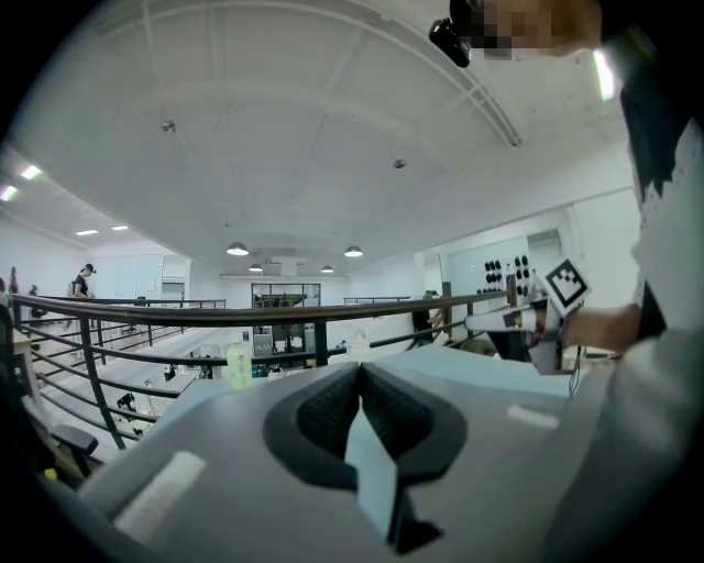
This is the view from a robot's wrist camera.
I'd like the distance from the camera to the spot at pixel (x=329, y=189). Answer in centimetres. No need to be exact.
363cm
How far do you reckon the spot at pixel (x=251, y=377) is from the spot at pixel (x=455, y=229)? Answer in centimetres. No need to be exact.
393cm
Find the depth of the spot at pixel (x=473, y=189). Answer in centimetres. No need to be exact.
268cm
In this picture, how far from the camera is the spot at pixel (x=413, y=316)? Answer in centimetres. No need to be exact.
295cm
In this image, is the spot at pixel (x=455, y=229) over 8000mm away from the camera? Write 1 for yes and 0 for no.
0
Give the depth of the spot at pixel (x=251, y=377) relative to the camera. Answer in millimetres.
378mm
